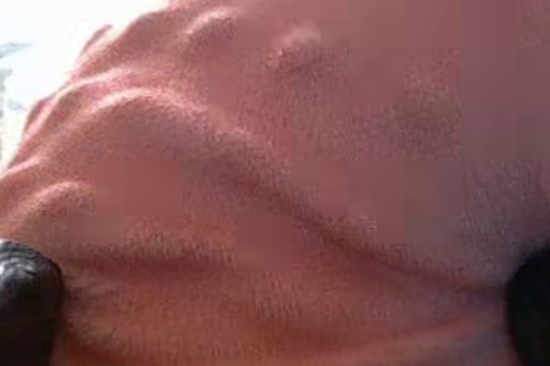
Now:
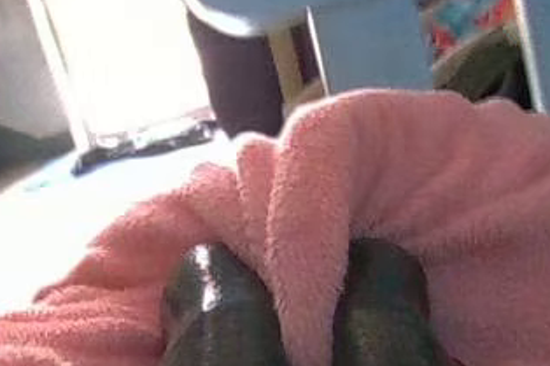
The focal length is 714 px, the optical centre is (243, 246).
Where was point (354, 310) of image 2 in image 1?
on the gripper
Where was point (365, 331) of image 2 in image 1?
on the gripper
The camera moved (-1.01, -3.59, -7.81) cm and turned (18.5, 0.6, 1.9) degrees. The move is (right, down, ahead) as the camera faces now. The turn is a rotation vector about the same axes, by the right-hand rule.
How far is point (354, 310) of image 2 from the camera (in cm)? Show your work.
Same point in image 1: it moves with the camera, so can't triangulate
Depth ≈ 7.3 cm
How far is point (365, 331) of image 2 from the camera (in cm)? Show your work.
Same point in image 1: it moves with the camera, so can't triangulate
Depth ≈ 7.0 cm
